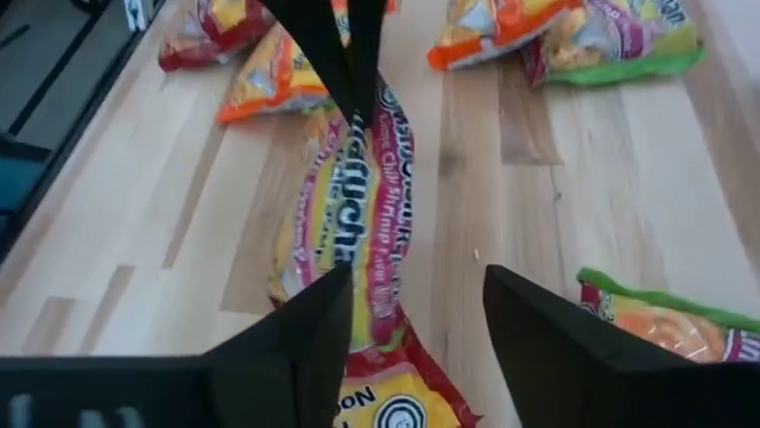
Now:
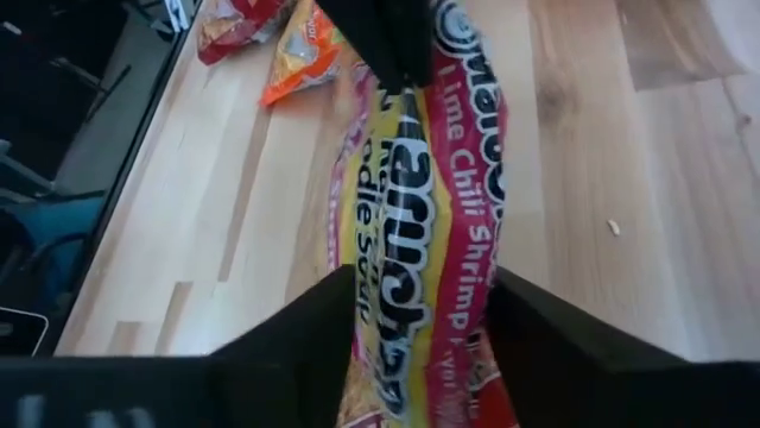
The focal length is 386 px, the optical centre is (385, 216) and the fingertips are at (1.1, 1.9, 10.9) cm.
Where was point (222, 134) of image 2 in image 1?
[175, 139]
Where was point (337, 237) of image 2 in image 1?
[306, 228]
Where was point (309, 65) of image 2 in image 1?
[268, 97]
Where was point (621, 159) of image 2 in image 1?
[487, 209]
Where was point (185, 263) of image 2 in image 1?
[129, 248]
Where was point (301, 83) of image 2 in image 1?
[258, 109]
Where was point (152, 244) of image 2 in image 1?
[91, 228]
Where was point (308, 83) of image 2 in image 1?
[264, 111]
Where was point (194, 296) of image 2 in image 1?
[136, 279]
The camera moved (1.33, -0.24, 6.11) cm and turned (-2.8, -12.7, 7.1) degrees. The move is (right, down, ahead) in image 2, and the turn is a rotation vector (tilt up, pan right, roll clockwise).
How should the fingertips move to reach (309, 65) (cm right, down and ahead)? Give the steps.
In image 1: (268, 97)
Lens distortion: small
Corrected for the turn = (268, 97) rotated by (2.8, 12.7, -7.1) degrees = (341, 92)
Shift in x = 341 - 309 = 32 px
Pixels from centre = 341 - 385 = -44 px
Depth = (focal length · move right - pixels from centre · move ahead) / shift = (386 · 1.33 - (-44) · 6.11) / 32 = (513.38 - (-268.84)) / 32 = 782.22 / 32 = 24.4 cm
Right of the camera = (x - centre x) · depth / focal length = (309 - 385) · 24.4 / 386 = -4.8 cm
Down from the camera = (y - centre y) · depth / focal length = (65 - 216) · 24.4 / 386 = -9.5 cm
Offset = (right, down, depth) - fingertips = (-4.8, -9.5, 24.4) - (1.1, 1.9, 10.9) = (-5.9, -11.4, 13.5) cm
Is that point where the fingertips would close? no
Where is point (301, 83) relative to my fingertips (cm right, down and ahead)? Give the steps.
In image 1: (258, 109)
Lens distortion: small
Corrected for the turn = (258, 109) rotated by (2.8, 12.7, -7.1) degrees = (334, 105)
Shift in x = 334 - 301 = 33 px
Pixels from centre = 334 - 385 = -51 px
Depth = (focal length · move right - pixels from centre · move ahead) / shift = (386 · 1.33 - (-51) · 6.11) / 33 = (513.38 - (-311.61)) / 33 = 824.99 / 33 = 25.0 cm
Right of the camera = (x - centre x) · depth / focal length = (301 - 385) · 25.0 / 386 = -5.4 cm
Down from the camera = (y - centre y) · depth / focal length = (83 - 216) · 25.0 / 386 = -8.6 cm
Offset = (right, down, depth) - fingertips = (-5.4, -8.6, 25.0) - (1.1, 1.9, 10.9) = (-6.5, -10.5, 14.1) cm
Is that point where the fingertips would close? no
